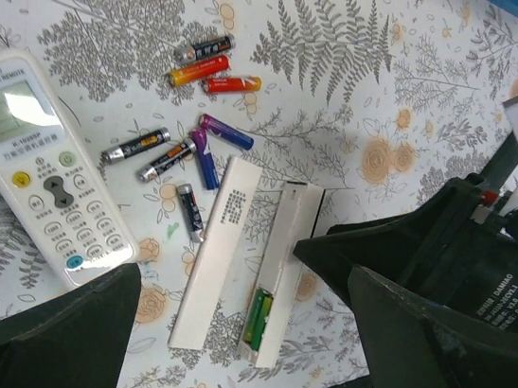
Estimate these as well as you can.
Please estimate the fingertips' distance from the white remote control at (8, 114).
14.6cm
